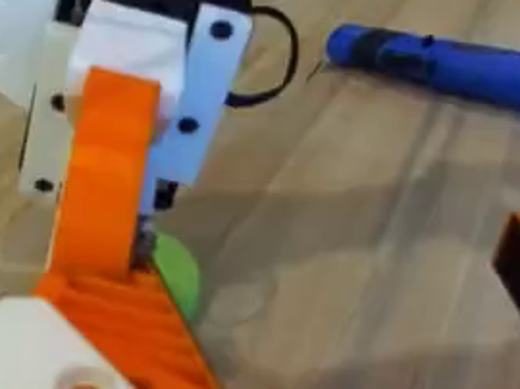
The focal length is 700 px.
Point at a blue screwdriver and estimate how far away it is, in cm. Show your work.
Location: (515, 79)
Opposite edges: (455, 95), (467, 43)
Apparent size = sqrt((467 - 455)^2 + (95 - 43)^2) = 53 px
Actual size: about 4.5 cm
Depth = focal length * actual size / apparent size = 700 * 4.5 / 53 = 59.4 cm
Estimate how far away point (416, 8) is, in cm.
78.6
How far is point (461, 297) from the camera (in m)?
0.41
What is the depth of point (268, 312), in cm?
40.7
